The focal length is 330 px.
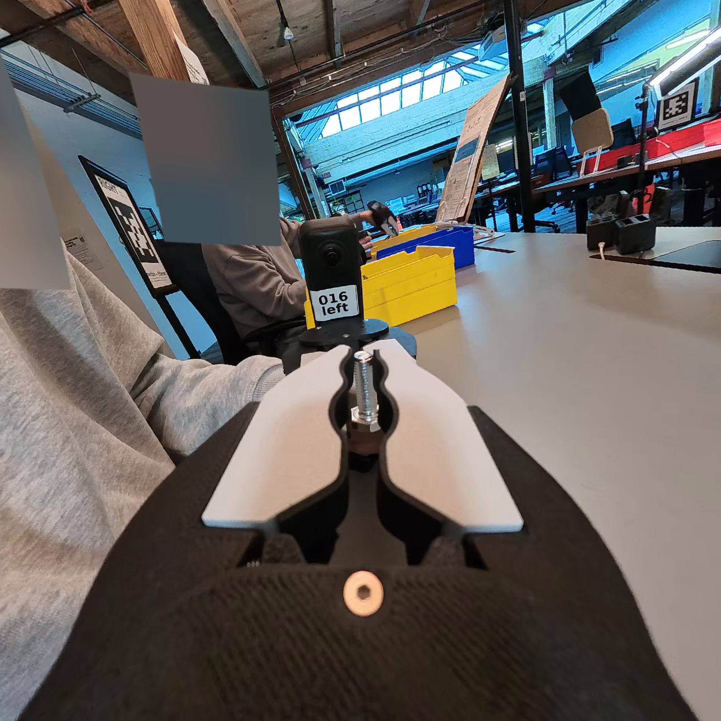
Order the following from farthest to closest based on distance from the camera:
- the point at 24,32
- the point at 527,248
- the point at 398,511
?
the point at 24,32 → the point at 527,248 → the point at 398,511

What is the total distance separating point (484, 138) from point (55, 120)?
4.25m

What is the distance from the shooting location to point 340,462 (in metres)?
0.08

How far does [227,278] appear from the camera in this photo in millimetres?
1049

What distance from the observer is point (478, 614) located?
0.05m

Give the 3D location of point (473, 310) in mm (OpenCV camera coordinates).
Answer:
(198, -87, 565)

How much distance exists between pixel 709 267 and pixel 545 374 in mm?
324

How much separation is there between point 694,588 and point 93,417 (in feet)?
1.34

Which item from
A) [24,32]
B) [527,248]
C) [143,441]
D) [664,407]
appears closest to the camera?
[664,407]

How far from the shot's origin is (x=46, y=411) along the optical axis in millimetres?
226

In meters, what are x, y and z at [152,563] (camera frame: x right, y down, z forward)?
(-0.036, 0.036, 0.057)

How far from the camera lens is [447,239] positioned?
0.92m

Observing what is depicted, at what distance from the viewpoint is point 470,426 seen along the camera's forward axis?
0.289ft

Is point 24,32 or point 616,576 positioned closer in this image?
point 616,576

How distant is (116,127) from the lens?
3.98 m

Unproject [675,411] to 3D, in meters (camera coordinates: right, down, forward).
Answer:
(0.234, 0.038, 0.237)

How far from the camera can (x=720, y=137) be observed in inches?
60.66

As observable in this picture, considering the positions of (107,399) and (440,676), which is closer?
(440,676)

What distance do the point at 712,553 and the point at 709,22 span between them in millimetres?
8291

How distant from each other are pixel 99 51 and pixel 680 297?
4944mm

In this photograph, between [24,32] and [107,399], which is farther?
[24,32]

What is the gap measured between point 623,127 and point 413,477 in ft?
17.49

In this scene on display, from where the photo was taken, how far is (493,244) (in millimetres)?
1124
